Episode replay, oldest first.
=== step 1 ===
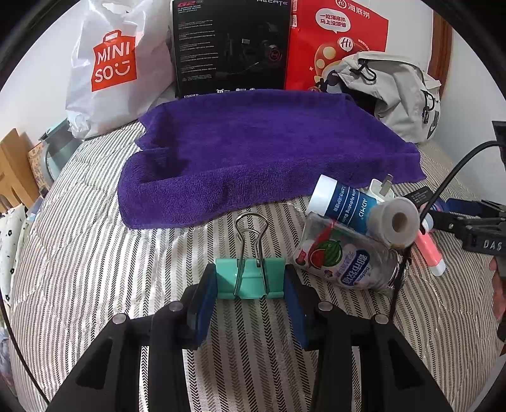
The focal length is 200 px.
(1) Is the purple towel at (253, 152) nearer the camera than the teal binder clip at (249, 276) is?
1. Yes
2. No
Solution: 2. No
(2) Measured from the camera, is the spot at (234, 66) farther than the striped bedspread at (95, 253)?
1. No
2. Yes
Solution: 2. Yes
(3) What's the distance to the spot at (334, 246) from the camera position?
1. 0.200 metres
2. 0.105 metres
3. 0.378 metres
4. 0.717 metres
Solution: 2. 0.105 metres
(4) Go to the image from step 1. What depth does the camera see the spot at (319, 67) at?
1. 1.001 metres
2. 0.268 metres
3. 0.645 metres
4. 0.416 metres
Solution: 2. 0.268 metres
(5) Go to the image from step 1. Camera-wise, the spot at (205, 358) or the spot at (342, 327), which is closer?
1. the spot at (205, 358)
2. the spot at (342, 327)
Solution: 2. the spot at (342, 327)
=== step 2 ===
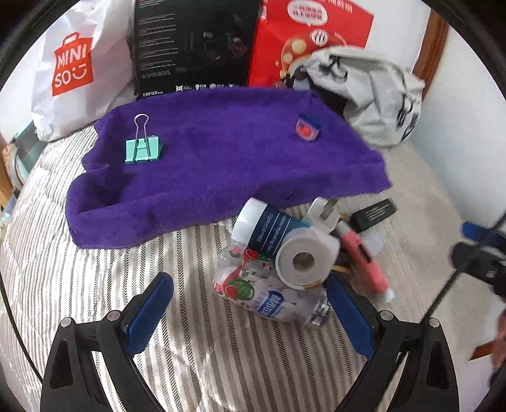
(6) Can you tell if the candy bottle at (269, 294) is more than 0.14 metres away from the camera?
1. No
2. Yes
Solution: 1. No
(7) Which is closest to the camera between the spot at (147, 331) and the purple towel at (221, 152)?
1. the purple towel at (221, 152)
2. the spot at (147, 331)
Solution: 2. the spot at (147, 331)
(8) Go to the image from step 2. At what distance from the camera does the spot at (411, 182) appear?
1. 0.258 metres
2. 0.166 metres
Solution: 1. 0.258 metres
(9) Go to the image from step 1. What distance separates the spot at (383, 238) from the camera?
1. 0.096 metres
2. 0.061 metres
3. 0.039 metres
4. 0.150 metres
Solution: 1. 0.096 metres
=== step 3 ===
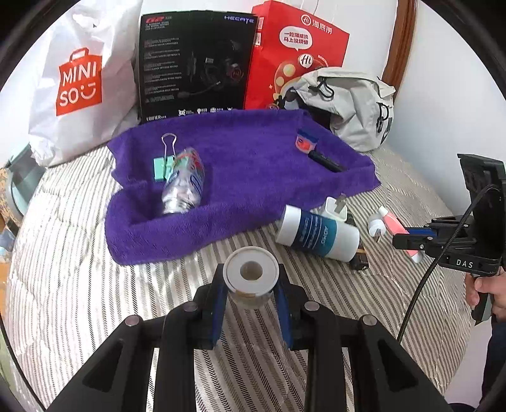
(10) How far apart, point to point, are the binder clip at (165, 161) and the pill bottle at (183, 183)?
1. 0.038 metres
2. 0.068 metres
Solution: 2. 0.068 metres
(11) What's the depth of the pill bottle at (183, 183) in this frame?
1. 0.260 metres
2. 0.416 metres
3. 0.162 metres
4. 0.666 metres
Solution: 3. 0.162 metres
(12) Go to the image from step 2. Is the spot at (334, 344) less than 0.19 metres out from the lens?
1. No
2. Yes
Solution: 2. Yes
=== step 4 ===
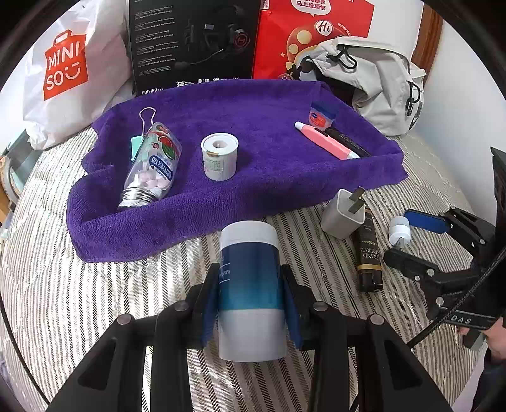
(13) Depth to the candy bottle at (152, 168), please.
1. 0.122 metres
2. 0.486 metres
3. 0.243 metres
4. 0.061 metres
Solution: 1. 0.122 metres
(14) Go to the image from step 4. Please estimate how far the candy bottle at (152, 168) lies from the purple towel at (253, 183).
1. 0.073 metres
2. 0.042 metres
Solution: 1. 0.073 metres
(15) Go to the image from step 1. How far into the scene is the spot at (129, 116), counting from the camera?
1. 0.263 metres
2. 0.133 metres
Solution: 1. 0.263 metres
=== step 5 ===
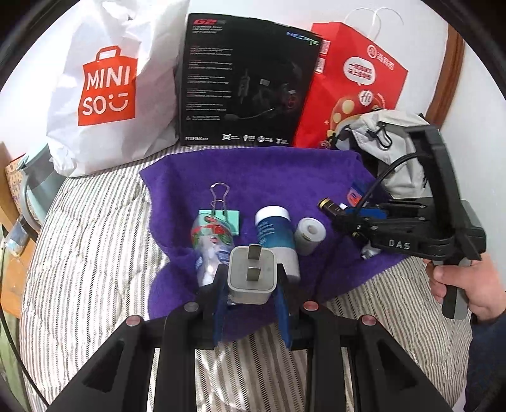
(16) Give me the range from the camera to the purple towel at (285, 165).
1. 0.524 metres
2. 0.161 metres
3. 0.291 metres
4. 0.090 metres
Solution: 3. 0.291 metres
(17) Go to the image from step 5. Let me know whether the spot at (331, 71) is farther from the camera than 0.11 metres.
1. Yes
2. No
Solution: 1. Yes
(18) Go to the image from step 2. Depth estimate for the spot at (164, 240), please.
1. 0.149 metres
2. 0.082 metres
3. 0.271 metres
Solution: 1. 0.149 metres
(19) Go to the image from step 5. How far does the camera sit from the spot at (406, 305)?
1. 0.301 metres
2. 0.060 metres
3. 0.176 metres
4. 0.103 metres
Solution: 3. 0.176 metres
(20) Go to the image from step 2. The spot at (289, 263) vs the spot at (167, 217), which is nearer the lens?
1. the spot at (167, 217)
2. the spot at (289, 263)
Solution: 2. the spot at (289, 263)
